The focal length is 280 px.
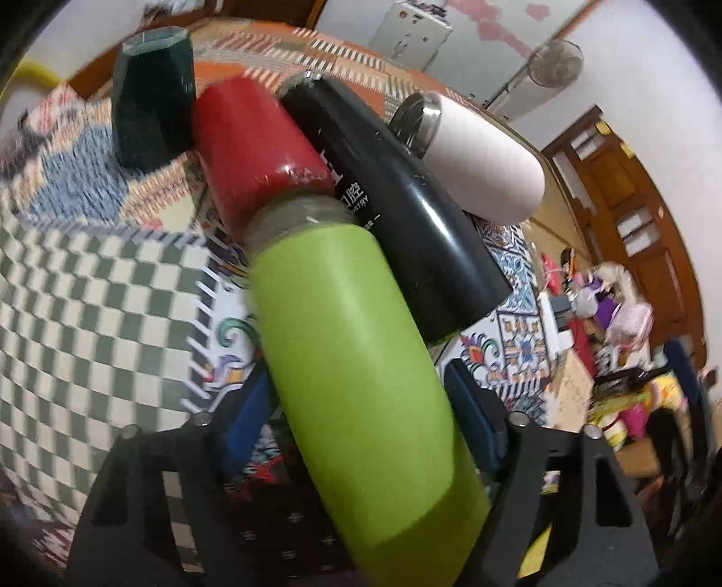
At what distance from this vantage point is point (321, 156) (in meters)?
0.14

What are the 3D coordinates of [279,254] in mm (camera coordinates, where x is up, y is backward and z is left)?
(13, -97, 30)

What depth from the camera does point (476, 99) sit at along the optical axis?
164.9cm

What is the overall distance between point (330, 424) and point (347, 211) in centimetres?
8.8

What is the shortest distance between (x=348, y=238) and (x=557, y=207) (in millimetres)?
1279

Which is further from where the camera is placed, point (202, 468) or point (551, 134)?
point (551, 134)

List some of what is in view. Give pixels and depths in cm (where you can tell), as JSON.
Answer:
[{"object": "dark green faceted cup", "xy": [151, 95]}, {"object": "black cylindrical flask", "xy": [397, 207], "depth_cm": 13.0}, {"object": "red cap", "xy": [259, 146], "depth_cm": 10.9}, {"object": "white flask", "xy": [483, 158], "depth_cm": 16.9}]

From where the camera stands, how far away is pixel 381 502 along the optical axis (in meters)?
0.07

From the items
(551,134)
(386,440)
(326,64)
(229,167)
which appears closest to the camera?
(386,440)

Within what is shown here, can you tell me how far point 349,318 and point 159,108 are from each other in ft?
0.57

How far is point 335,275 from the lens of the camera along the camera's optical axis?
0.308 feet

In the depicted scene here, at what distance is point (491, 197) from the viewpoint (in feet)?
0.65

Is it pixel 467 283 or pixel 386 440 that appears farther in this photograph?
pixel 467 283

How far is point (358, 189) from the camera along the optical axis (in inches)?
5.32

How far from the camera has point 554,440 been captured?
0.199ft

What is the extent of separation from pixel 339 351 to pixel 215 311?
80mm

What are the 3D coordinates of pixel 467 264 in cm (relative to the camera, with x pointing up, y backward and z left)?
(1.3, -12.3, -5.0)

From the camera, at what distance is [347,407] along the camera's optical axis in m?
0.08
